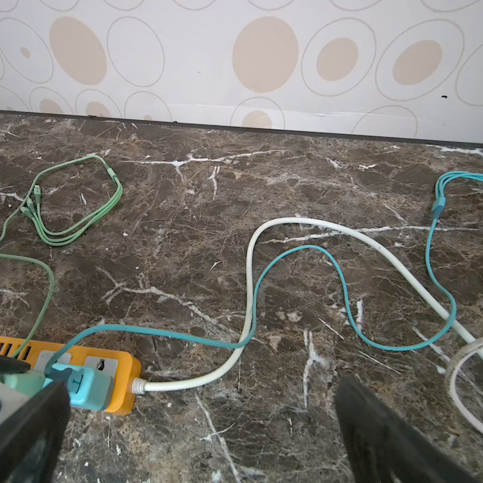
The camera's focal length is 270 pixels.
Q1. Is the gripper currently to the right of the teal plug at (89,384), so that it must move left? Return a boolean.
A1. true

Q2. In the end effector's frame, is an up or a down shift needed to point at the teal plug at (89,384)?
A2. down

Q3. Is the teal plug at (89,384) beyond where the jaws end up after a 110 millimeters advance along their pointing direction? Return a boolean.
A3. false

